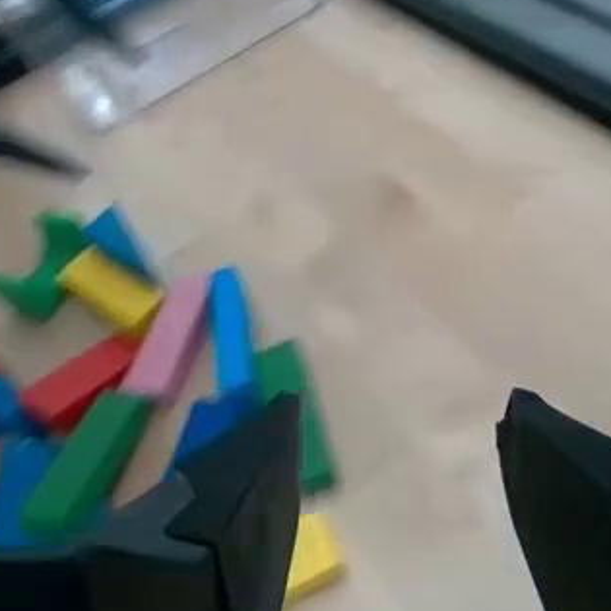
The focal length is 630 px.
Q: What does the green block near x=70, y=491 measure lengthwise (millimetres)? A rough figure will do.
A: About 72 mm.
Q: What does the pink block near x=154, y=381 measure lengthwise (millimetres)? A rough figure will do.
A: About 73 mm.
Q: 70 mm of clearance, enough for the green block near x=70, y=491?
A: Yes.
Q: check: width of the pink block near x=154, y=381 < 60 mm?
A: Yes.
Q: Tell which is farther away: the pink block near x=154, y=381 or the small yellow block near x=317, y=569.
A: The pink block.
